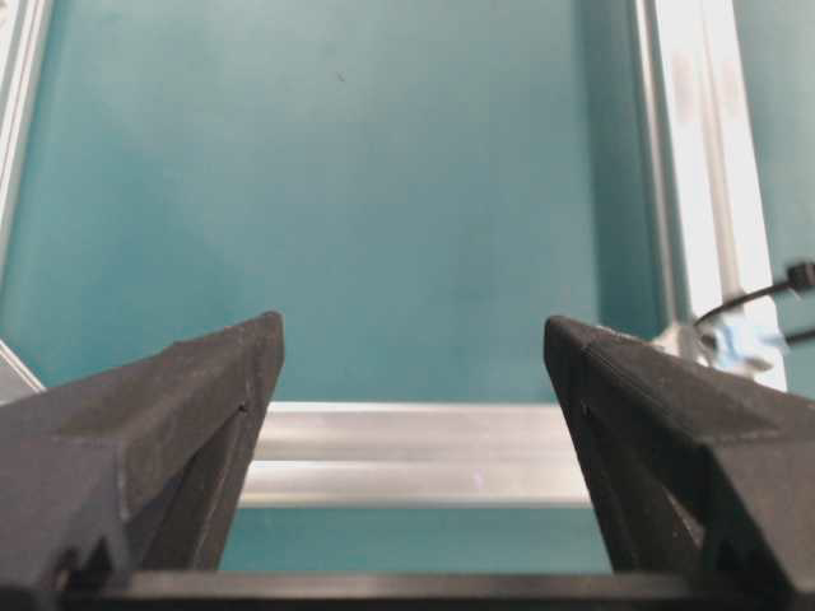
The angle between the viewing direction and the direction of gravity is 19 deg.
